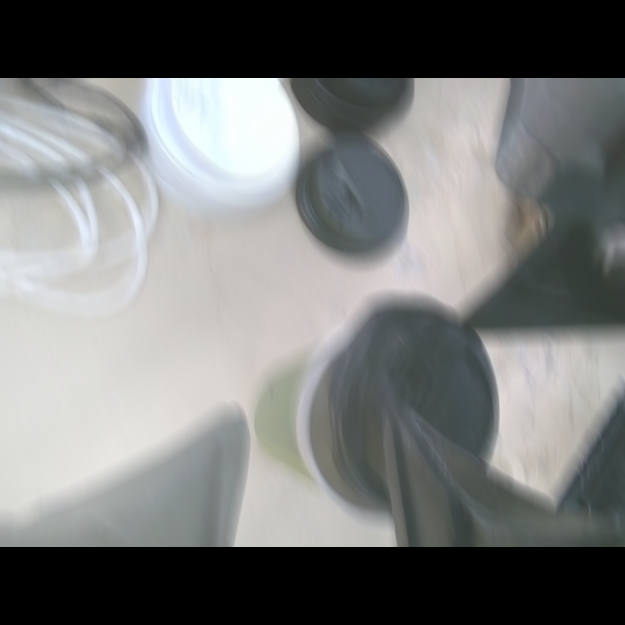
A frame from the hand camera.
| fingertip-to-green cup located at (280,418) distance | 7.1 cm. |
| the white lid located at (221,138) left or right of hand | Left. |
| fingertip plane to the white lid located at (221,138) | 16.9 cm. |
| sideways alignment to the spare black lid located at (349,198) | Right: 1.4 cm. |
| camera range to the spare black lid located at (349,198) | 32.6 cm. |
